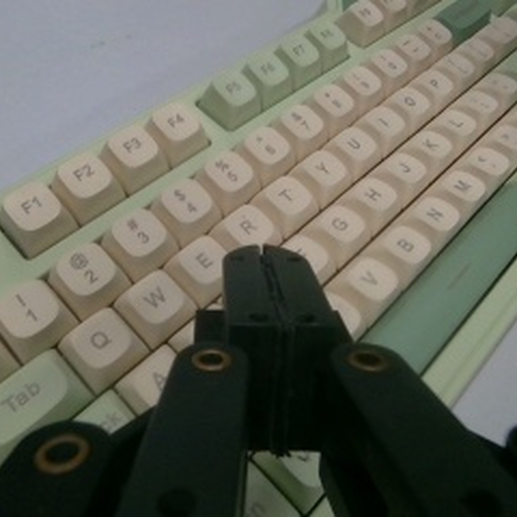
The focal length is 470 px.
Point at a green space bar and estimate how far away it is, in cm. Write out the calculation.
Location: (414, 328)
Edges: (442, 252), (485, 291)
Size in the image = √((485 - 442)² + (291 - 252)²) = 58 px
Actual size ≈ 1.7 cm
Depth = focal length · actual size / size in the image = 470 · 1.7 / 58 = 13.8 cm
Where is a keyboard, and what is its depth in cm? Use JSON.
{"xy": [399, 147], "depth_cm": 18.2}
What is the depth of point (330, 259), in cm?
14.5
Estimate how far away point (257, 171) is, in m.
0.162
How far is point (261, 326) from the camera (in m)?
0.075
